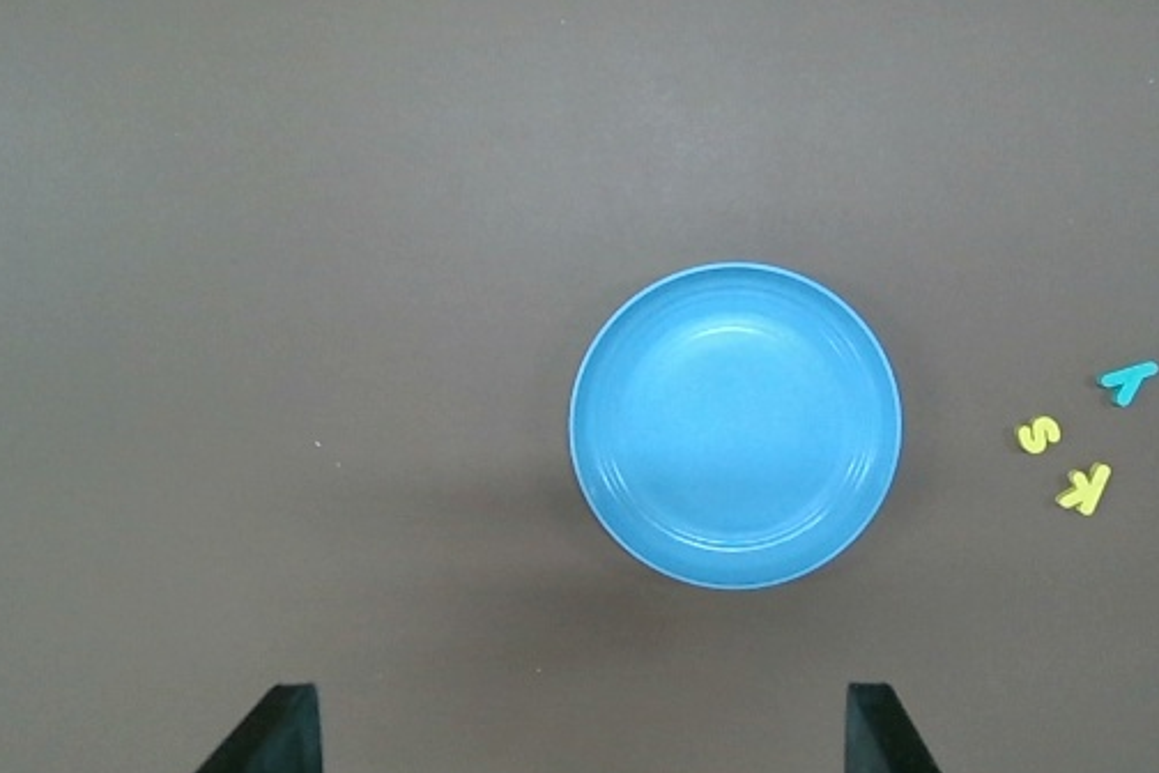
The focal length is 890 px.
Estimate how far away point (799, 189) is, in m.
0.541
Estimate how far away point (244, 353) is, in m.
0.559
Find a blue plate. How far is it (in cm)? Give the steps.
Pixel: (734, 415)
Edge pixels: (571, 425), (900, 425)
Span in pixels = 900 - 571 = 329 px
True span ≈ 19.6 cm
Depth = focal length · true span / span in pixels = 890 · 19.6 / 329 = 53.0 cm
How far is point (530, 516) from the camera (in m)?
0.564
